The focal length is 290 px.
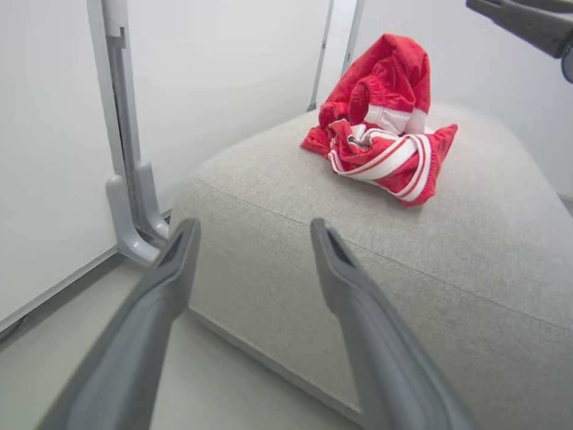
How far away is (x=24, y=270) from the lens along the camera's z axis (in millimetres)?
449

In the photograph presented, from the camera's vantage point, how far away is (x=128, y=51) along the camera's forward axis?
49.3cm

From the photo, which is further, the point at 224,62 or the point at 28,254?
the point at 224,62

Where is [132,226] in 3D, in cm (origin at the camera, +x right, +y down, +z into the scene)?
(-34.3, 2.5, 62.7)

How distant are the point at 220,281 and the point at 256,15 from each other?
77.6 centimetres

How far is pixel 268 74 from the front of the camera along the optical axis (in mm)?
982

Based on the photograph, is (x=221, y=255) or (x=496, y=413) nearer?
(x=496, y=413)

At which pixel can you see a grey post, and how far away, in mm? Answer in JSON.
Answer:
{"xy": [122, 150], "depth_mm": 555}

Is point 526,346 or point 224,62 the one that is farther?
point 224,62

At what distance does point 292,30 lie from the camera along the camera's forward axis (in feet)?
3.38

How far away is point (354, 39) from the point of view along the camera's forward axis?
1297 millimetres

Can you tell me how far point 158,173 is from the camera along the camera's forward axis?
2.218ft

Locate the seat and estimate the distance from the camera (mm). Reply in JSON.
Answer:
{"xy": [419, 256], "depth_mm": 304}

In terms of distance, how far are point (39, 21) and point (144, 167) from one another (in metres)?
0.32

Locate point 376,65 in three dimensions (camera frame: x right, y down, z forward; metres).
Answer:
(0.110, -0.184, 0.363)

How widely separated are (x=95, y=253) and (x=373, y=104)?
0.59 meters

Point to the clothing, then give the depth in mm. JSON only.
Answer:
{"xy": [384, 144], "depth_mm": 324}

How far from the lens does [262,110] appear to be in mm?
1032

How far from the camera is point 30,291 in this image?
470 mm

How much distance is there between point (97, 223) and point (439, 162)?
0.59 m
